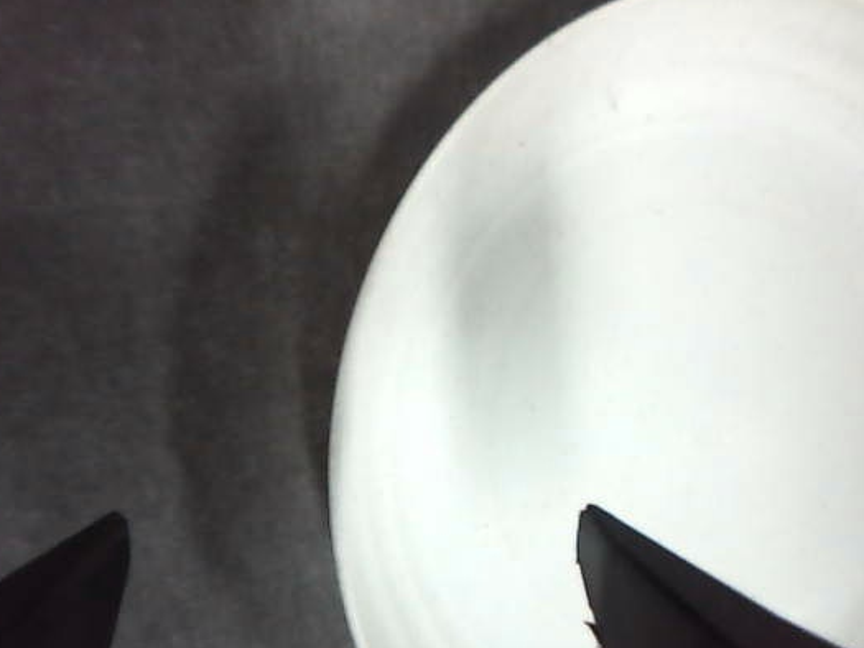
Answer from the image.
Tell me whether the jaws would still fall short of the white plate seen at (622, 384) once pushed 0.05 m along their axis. yes
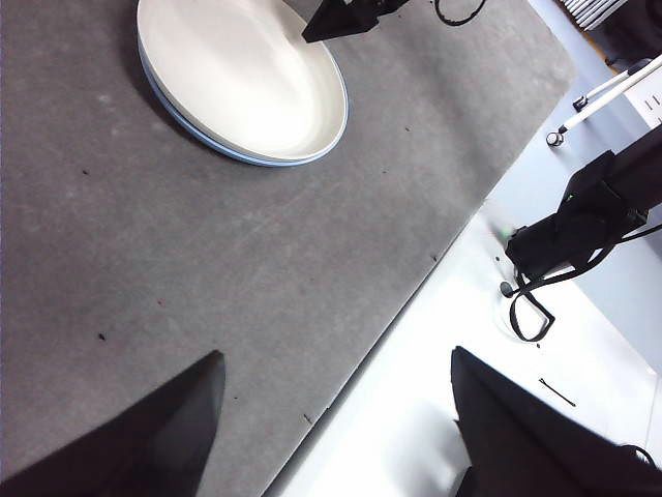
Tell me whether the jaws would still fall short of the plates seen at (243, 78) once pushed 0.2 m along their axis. yes
